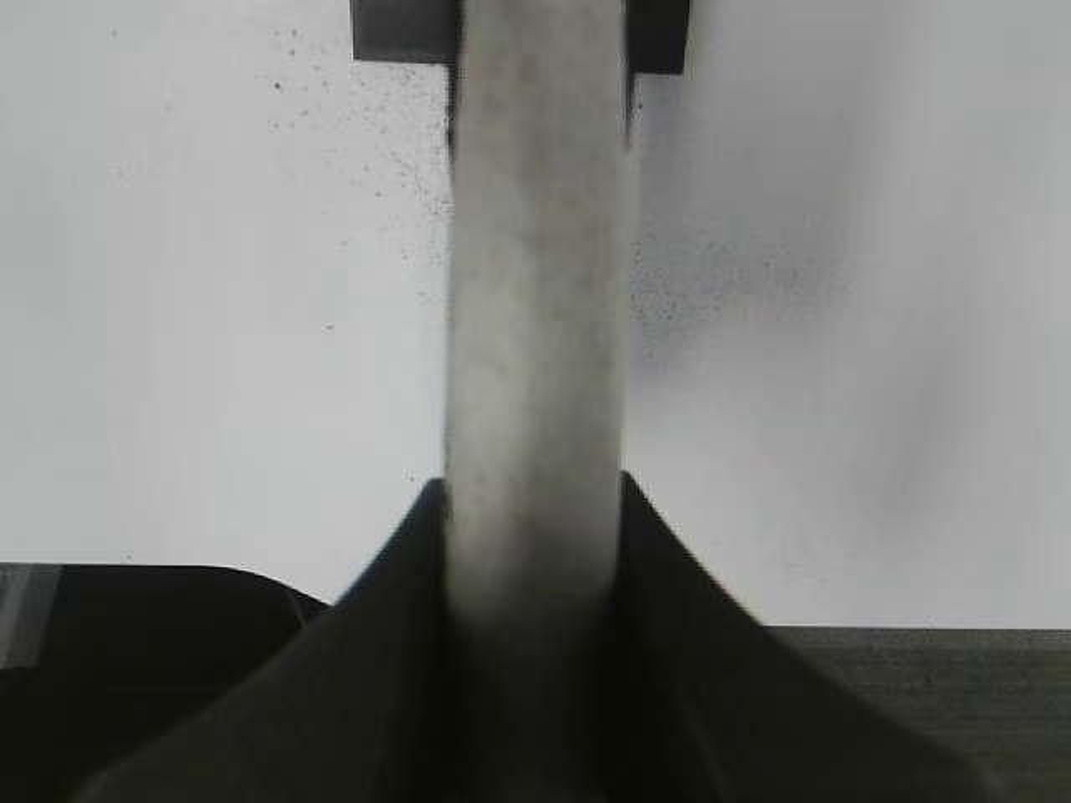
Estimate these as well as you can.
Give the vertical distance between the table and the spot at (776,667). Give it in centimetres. 15.9 cm
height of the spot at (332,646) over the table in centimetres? 15.3 cm
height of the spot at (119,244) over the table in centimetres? 0.0 cm
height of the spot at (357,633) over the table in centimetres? 15.1 cm
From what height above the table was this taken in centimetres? 20.8 cm
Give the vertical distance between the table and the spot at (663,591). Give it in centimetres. 14.5 cm
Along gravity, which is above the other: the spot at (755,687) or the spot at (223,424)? The spot at (755,687)
